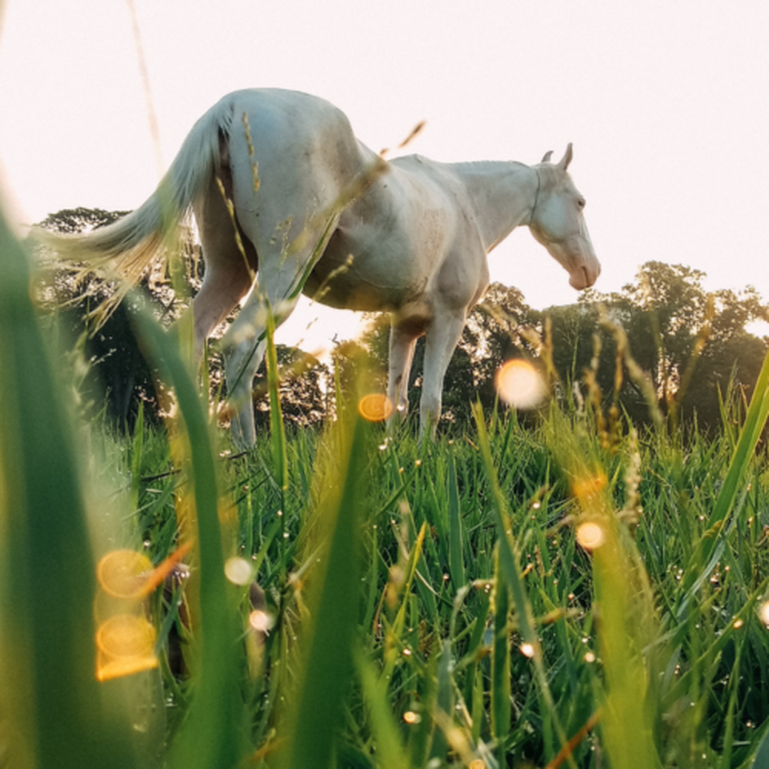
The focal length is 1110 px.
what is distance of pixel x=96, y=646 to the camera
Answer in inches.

Approx. 66.0 in.

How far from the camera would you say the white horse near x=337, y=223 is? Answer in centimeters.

Approx. 430.5 cm.

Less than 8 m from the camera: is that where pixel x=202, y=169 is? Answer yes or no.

Yes.

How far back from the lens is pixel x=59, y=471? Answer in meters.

Approx. 1.665 m.

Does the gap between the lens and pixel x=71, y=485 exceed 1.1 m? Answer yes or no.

Yes.

